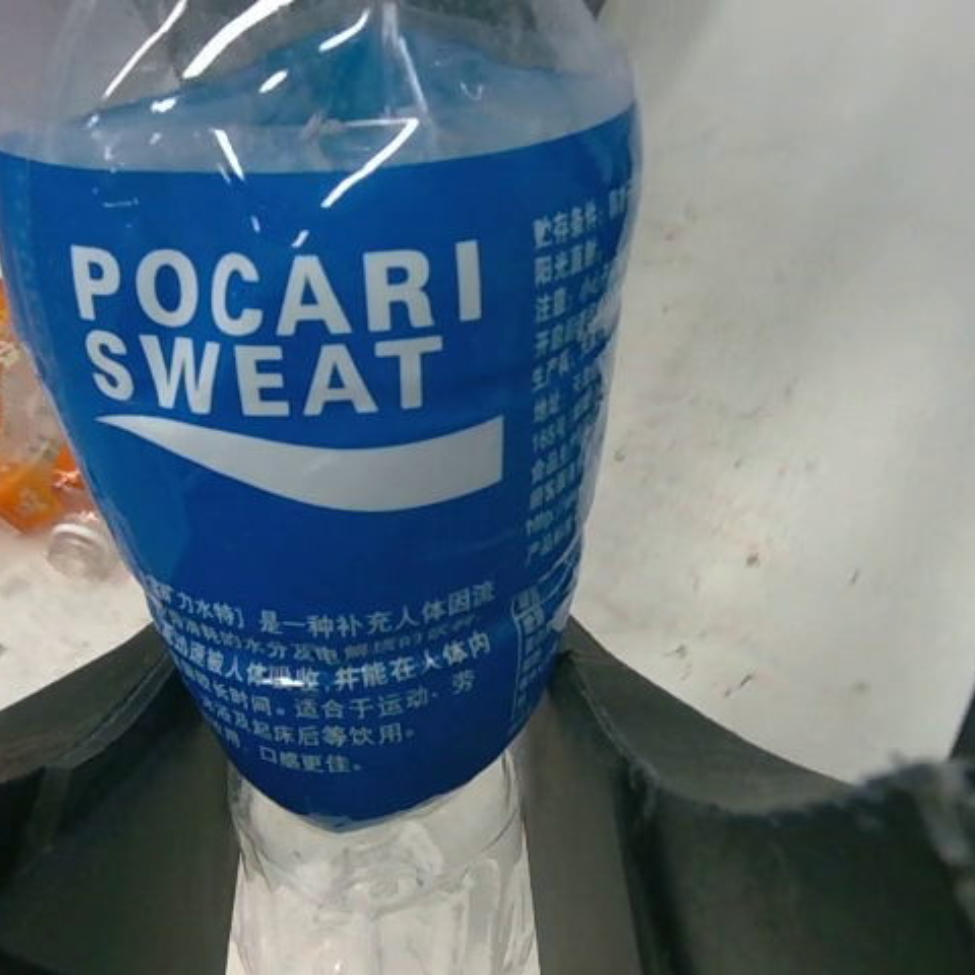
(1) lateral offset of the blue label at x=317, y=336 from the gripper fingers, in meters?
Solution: From here, 0.002m to the left.
